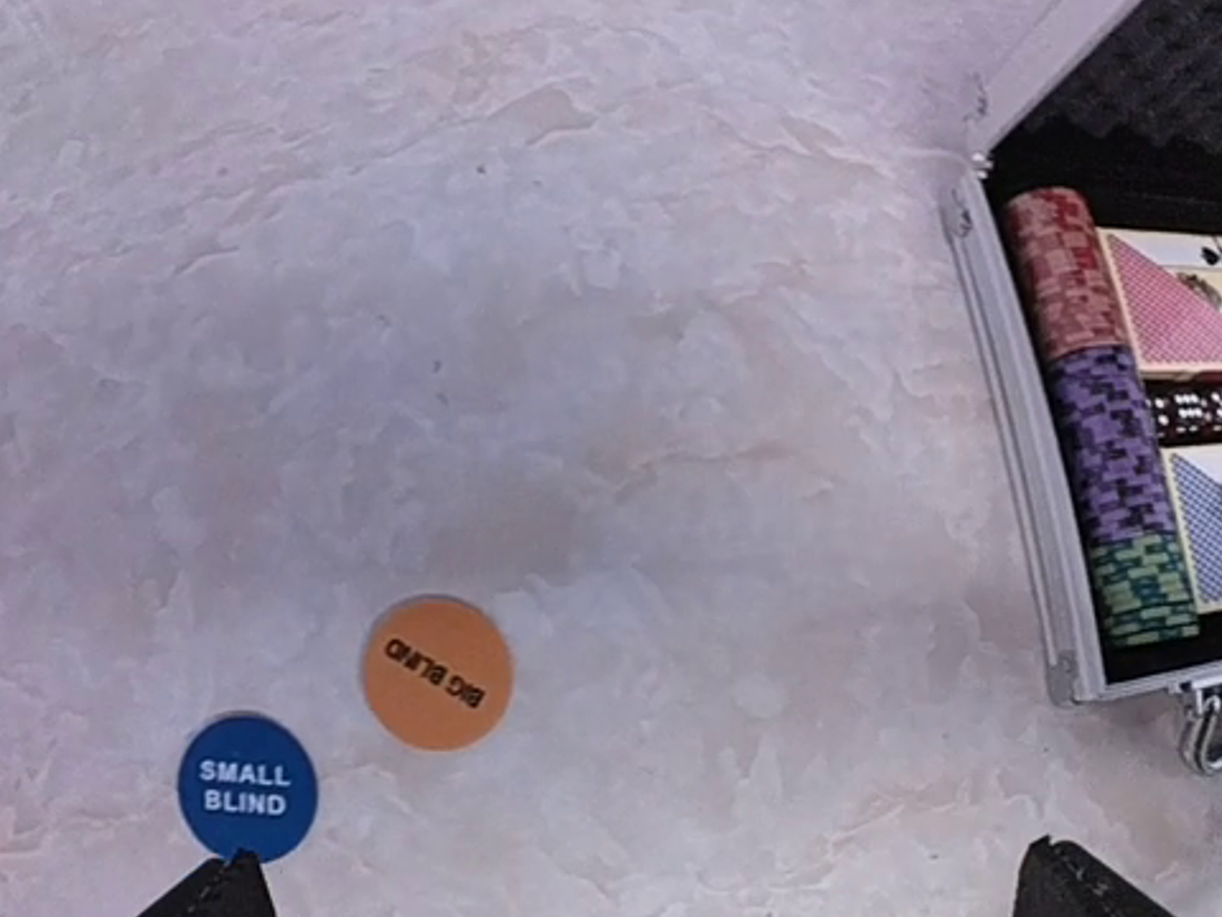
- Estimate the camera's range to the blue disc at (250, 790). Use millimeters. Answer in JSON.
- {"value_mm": 261}
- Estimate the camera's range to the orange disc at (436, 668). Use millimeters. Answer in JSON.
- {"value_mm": 279}
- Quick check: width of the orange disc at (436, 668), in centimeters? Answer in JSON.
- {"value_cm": 4.7}
